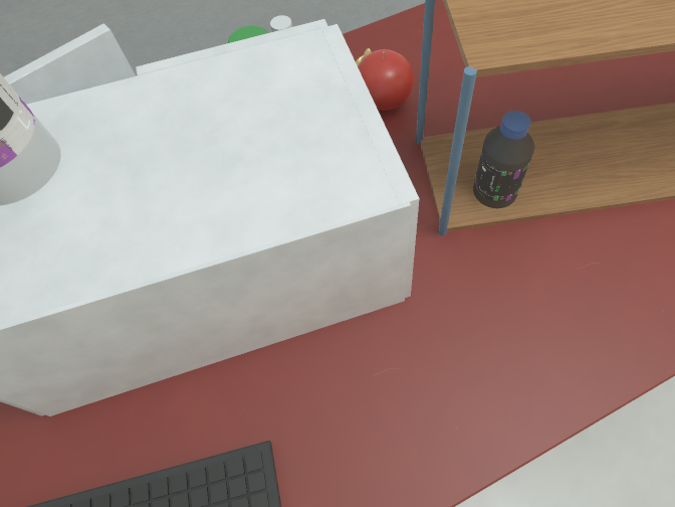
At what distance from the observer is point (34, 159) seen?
1.500ft

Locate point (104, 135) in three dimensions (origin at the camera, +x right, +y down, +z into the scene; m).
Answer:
(-0.219, -0.112, 0.500)

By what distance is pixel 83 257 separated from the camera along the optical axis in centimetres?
43.5

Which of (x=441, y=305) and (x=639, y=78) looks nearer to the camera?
(x=441, y=305)

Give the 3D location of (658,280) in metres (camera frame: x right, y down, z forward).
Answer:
(0.381, 0.032, 0.592)

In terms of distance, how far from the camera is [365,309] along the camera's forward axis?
593 millimetres

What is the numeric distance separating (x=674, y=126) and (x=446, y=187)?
382 mm

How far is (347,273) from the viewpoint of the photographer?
1.648 ft

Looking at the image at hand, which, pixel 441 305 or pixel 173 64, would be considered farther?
pixel 441 305

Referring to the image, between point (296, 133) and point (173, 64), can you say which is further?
point (173, 64)

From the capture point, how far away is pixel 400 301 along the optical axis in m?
0.604

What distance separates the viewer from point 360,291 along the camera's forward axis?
54.7 cm

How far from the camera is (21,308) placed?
41.7 centimetres

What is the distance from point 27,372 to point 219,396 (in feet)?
0.604

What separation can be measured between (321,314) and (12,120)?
330mm

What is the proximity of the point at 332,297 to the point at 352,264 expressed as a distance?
0.064m

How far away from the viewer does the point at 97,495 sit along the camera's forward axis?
1.720 ft
